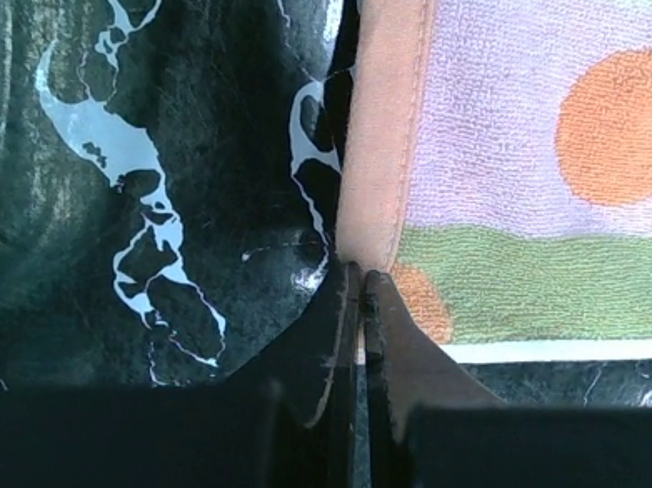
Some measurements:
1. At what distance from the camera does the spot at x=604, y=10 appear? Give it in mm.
149 millimeters
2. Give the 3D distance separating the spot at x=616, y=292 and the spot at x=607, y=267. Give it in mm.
9 millimeters
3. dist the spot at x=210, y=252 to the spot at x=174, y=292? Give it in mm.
14 millimeters
